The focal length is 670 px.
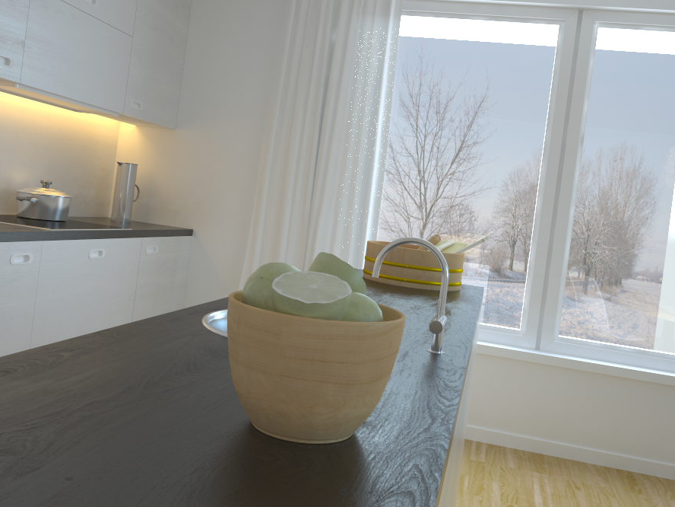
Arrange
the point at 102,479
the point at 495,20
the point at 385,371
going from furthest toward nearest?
the point at 495,20, the point at 385,371, the point at 102,479

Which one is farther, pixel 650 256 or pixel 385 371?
pixel 650 256

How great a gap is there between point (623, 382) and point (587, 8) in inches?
80.7

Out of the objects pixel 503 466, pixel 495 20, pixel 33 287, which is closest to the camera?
pixel 33 287

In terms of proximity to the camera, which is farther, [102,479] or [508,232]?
[508,232]

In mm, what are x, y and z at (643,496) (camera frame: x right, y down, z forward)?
(1477, 1169, 3299)

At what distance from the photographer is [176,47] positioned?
4.04 m

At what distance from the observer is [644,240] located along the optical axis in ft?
12.0

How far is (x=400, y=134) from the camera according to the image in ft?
13.0

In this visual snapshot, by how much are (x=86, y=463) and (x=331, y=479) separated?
0.22 meters

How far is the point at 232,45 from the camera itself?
160 inches

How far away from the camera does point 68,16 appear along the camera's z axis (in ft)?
9.97

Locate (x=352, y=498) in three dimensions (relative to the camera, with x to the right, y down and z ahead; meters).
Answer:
(0.01, 0.22, 0.62)

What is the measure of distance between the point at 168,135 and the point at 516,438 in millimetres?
2733

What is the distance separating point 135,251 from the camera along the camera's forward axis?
140 inches

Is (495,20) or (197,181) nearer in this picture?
(495,20)

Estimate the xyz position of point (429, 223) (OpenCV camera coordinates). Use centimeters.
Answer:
(54, -18, 393)

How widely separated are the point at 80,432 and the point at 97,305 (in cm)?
275

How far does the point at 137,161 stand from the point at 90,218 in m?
0.52

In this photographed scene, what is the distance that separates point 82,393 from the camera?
81 centimetres

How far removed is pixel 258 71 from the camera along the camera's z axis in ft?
13.3

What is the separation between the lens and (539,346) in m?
3.83

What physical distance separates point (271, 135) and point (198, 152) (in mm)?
520
